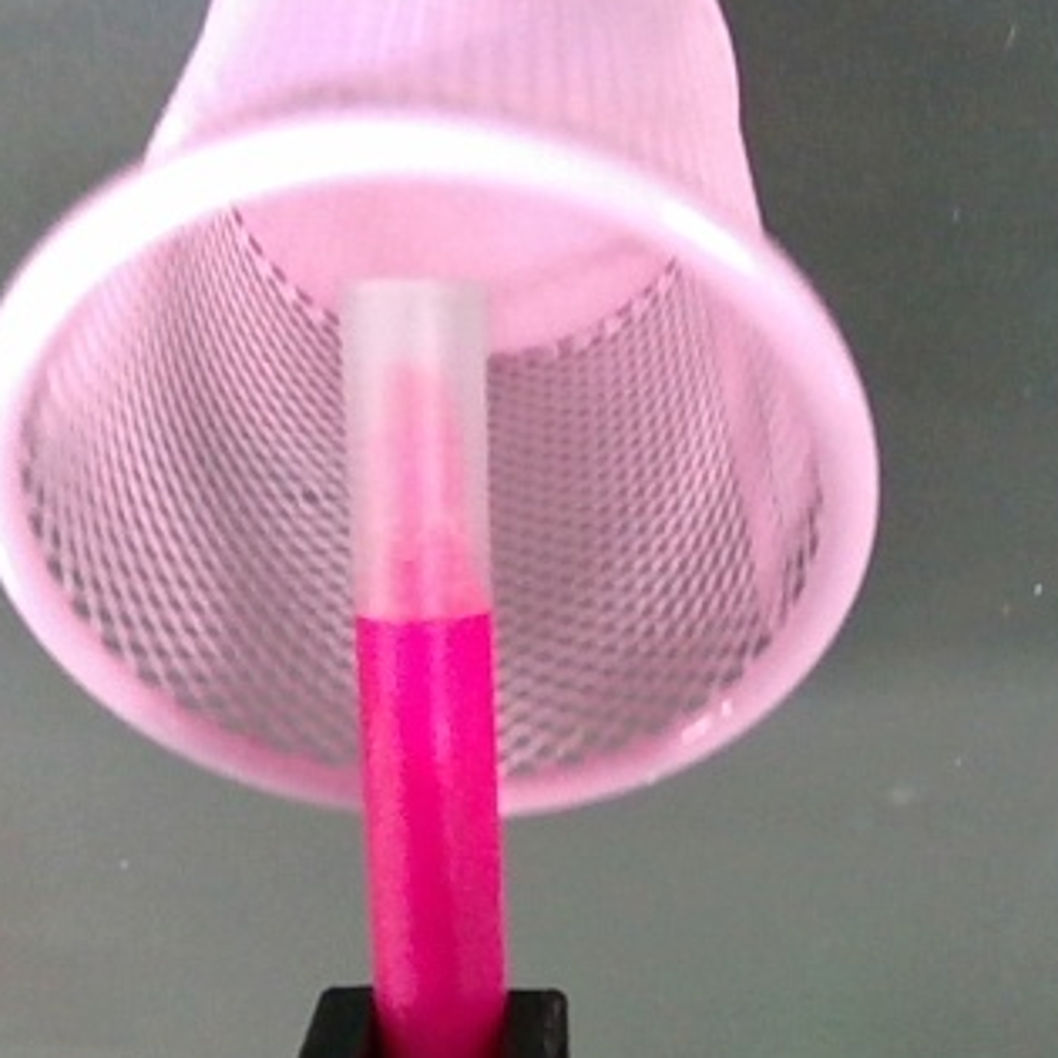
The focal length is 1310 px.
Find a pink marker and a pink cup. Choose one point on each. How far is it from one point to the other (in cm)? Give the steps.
Pink marker: at (434, 918), depth ≈ 14.0 cm
Pink cup: at (451, 11), depth ≈ 12.2 cm
Gap in the image plane ≈ 8.9 cm
Depth gap = 14.0 − 12.2 = 1.8 cm
Straight-line distance = √(gap in the image plane² + depth gap²) = √(8.9² + 1.8²) = 9.1 cm
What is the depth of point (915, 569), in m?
0.265
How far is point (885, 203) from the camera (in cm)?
20.9
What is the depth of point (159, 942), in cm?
36.9
